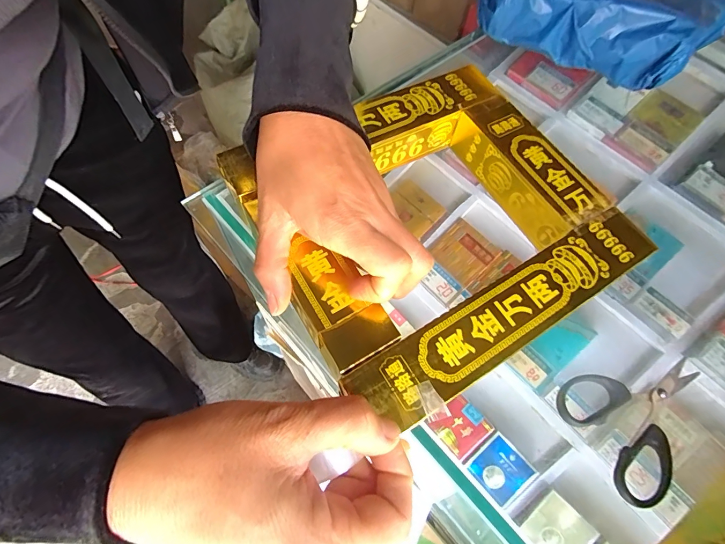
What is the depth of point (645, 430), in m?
0.24
